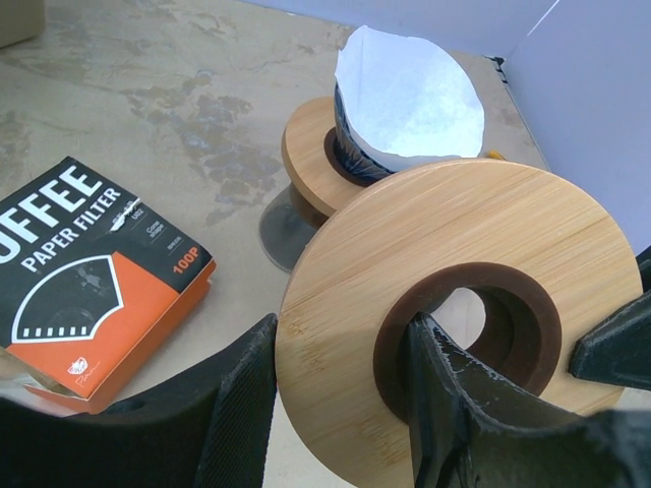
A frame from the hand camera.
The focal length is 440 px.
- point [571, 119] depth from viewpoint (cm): 72.9
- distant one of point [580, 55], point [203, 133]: point [580, 55]
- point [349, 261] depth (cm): 12.2
